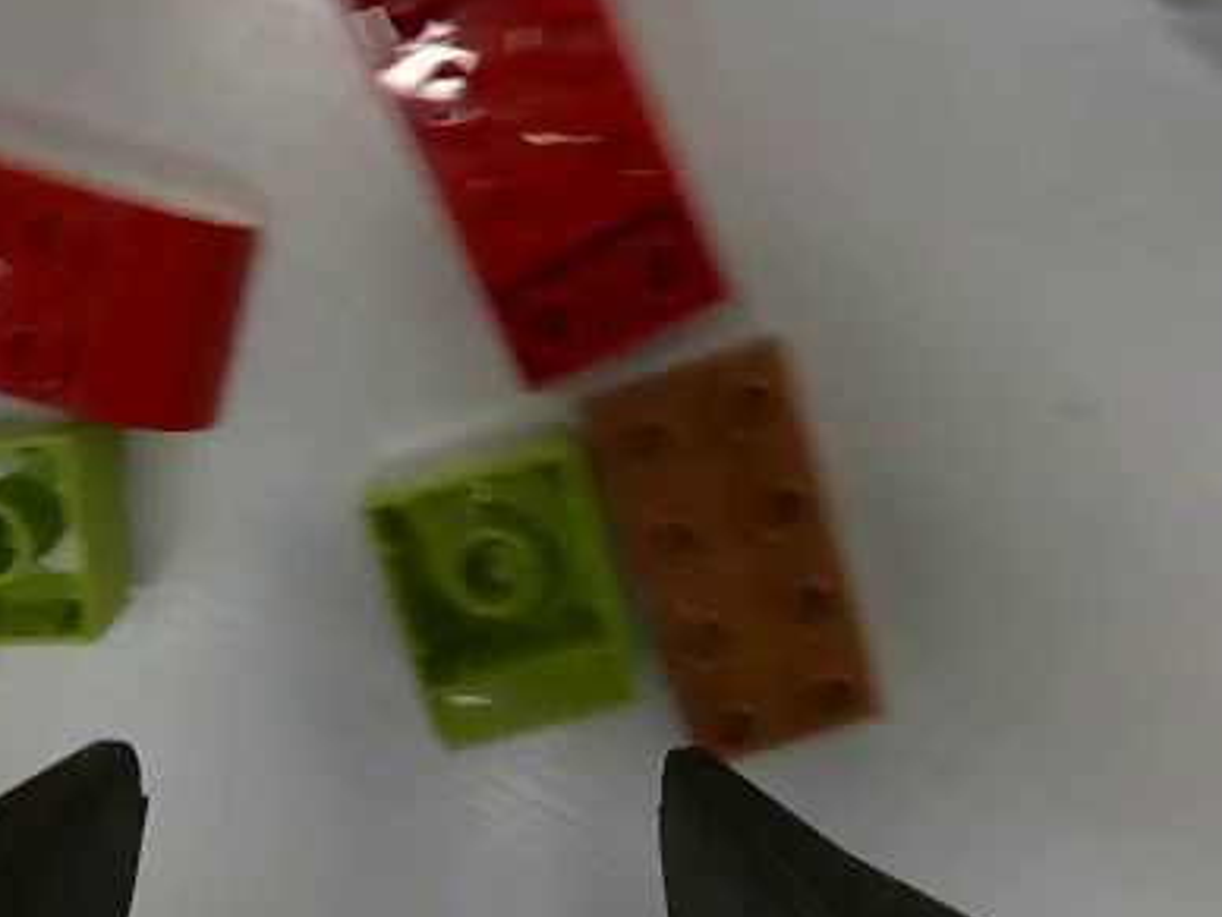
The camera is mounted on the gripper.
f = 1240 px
(1) How wide does the brown brick at pixel (707, 458) measure? Tell me briefly.
Solution: Maybe 0.030 metres.
(2) How long is the brown brick at pixel (707, 458) please? Tell me briefly.
Solution: close to 0.061 metres
(3) Depth to the brown brick at pixel (707, 458), please. Answer in a sentence.
Solution: That's 0.183 metres.
